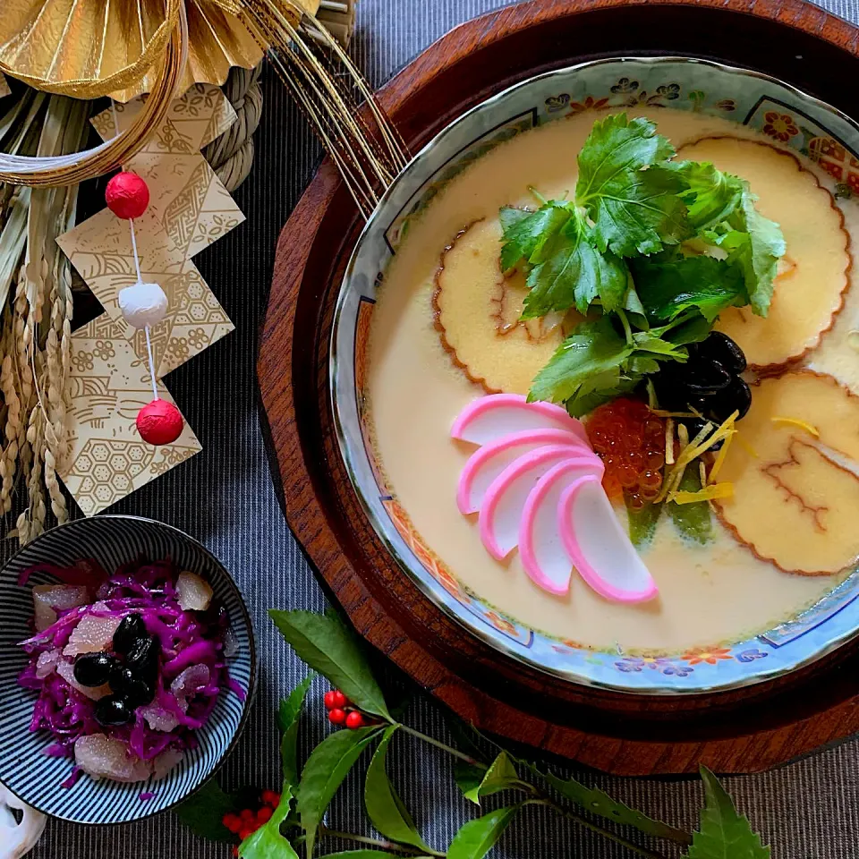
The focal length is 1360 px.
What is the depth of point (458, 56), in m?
0.434
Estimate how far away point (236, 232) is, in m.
0.471
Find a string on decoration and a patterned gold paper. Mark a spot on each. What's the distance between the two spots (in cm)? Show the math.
String on decoration: at (142, 302), depth ≈ 44.1 cm
Patterned gold paper: at (161, 263), depth ≈ 45.8 cm
Offset across the image ≈ 1.5 cm
Depth offset = 45.8 − 44.1 = 1.7 cm
Total distance = √(offset across the image² + depth offset²) = √(1.5² + 1.7²) = 2.3 cm
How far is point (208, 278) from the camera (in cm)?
47.1
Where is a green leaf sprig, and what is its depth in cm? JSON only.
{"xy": [637, 261], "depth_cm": 42.0}
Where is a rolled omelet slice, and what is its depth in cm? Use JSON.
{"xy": [802, 259], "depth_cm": 43.1}
